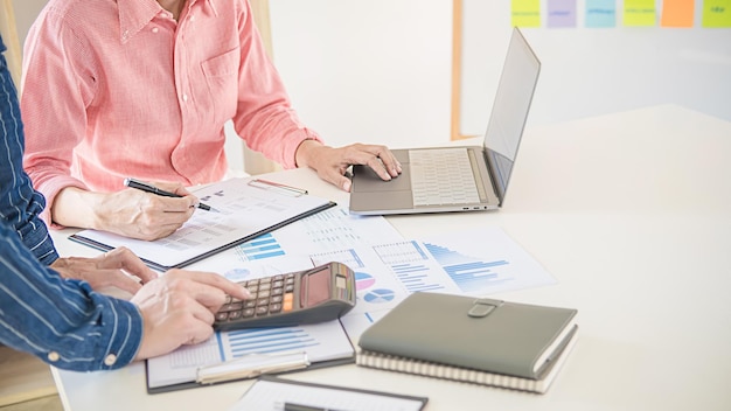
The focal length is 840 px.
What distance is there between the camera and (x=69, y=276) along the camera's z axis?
1142mm

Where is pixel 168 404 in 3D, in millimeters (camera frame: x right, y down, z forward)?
(-209, 211, 890)

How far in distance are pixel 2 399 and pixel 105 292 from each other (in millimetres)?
1009

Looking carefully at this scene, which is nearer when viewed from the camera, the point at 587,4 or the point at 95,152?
the point at 95,152

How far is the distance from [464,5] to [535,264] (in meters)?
2.02

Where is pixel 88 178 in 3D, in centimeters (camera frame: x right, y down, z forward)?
(-58, -6, 177)

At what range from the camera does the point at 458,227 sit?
53.4 inches

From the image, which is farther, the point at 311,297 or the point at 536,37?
the point at 536,37

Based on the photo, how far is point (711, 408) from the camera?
0.87 metres

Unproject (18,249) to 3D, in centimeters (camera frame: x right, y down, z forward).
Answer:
(-37, 5, 89)

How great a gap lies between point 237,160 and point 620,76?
4.58ft

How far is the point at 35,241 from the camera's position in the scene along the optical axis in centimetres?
120

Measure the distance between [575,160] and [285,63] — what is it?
1565 mm

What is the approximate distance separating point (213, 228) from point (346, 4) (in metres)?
1.82

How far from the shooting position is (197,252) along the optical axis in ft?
4.11

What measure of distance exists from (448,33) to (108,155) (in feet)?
5.73

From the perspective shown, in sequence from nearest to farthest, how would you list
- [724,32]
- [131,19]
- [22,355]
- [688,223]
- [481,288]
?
[481,288], [688,223], [131,19], [22,355], [724,32]

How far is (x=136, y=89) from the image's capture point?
64.6 inches

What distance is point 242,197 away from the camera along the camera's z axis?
1.48 meters

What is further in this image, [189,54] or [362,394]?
[189,54]

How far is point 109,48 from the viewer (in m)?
1.58

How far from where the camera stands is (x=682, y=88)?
116 inches

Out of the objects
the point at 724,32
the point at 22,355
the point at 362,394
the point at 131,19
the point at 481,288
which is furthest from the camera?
the point at 724,32
